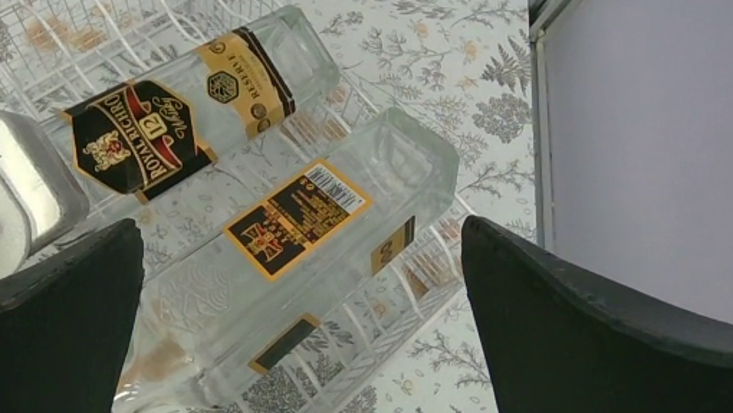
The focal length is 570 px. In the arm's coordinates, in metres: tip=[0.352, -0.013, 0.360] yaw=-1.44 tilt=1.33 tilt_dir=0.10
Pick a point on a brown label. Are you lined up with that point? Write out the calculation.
Brown label: pixel (276, 233)
Going straight down, the gripper lands at: (263, 327)
Gap right in the image ≈ 0.005 m
Gap up in the image ≈ 0.049 m
Image right, in the arm's axes = (cos(yaw), sin(yaw)) = (cos(-1.44), sin(-1.44)) = (0.130, -0.991)
Image up, in the arm's axes = (-sin(yaw), cos(yaw)) = (0.991, 0.130)
Move = gap right × image right + gap up × image up = 0.005 × (0.130, -0.991) + 0.049 × (0.991, 0.130) = (0.049, 0.001) m
Target = tip + move = (0.352, -0.013) + (0.049, 0.001) = (0.401, -0.012) m
Length of the move = √(0.049² + 0.001²) = 0.049 m
Lined up (within 0.02 m)? 0.049 ≥ 0.02, so no
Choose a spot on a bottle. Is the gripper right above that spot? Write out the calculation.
Bottle: pixel (232, 305)
Going straight down, the gripper lands at: (263, 327)
Gap right in the image ≈ -0.017 m
Gap up in the image ≈ 0.010 m
Image right, in the arm's axes = (cos(yaw), sin(yaw)) = (cos(-1.44), sin(-1.44)) = (0.130, -0.991)
Image up, in the arm's axes = (-sin(yaw), cos(yaw)) = (0.991, 0.130)
Move = gap right × image right + gap up × image up = -0.017 × (0.130, -0.991) + 0.010 × (0.991, 0.130) = (0.008, 0.018) m
Target = tip + move = (0.352, -0.013) + (0.008, 0.018) = (0.360, 0.005) m
Length of the move = √(0.008² + 0.018²) = 0.01970 m
Lined up (within 0.02 m)? 0.01970 < 0.02, so yes
